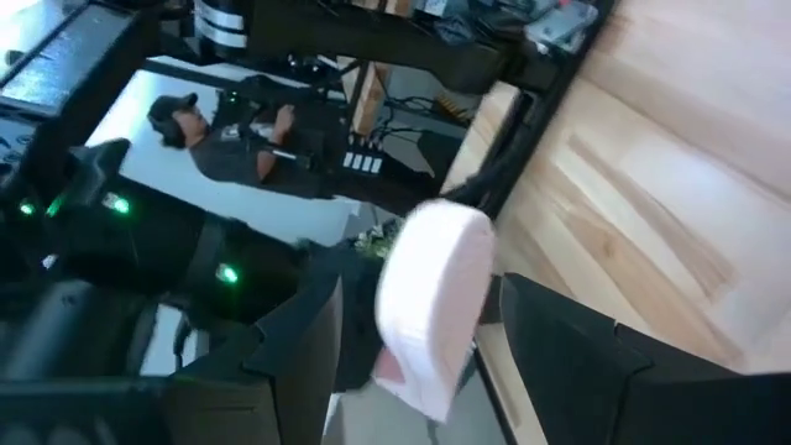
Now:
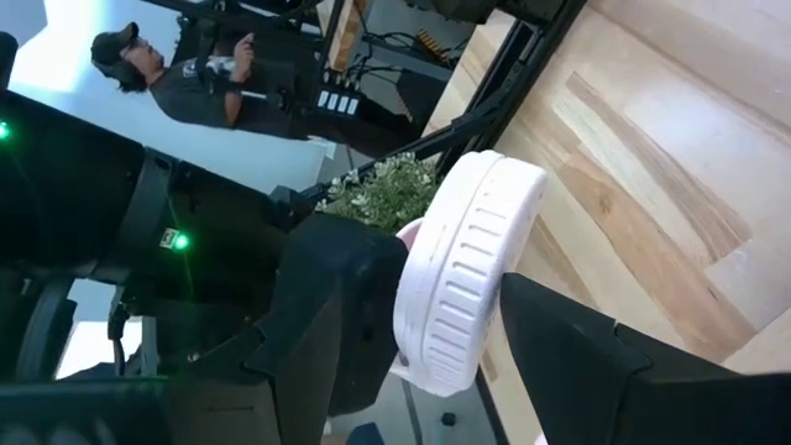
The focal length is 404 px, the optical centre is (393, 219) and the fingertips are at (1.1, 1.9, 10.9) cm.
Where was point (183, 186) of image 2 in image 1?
[233, 237]
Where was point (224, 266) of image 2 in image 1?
[260, 297]
